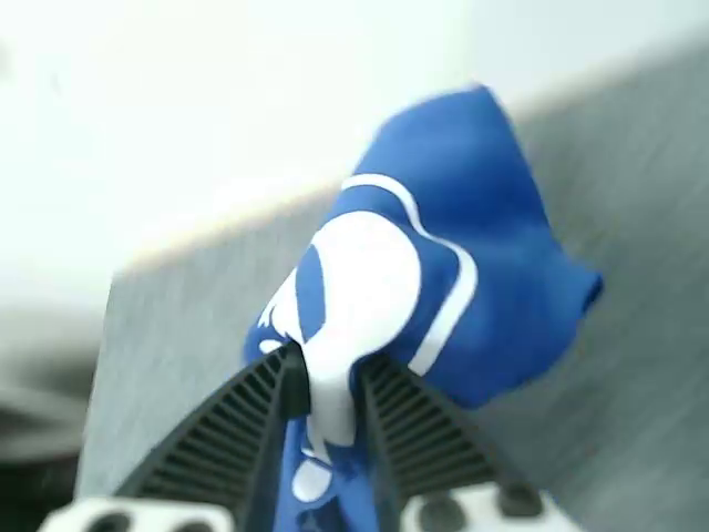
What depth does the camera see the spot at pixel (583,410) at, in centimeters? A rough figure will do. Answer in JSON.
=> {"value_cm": 29}
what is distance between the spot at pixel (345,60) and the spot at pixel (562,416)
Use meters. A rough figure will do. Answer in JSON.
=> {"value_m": 0.27}
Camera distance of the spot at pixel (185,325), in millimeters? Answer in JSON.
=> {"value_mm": 474}
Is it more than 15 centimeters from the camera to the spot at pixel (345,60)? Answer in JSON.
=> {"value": true}
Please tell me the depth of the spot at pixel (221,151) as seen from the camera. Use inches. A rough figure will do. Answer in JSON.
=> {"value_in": 16}
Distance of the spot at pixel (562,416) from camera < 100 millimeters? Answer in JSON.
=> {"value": false}
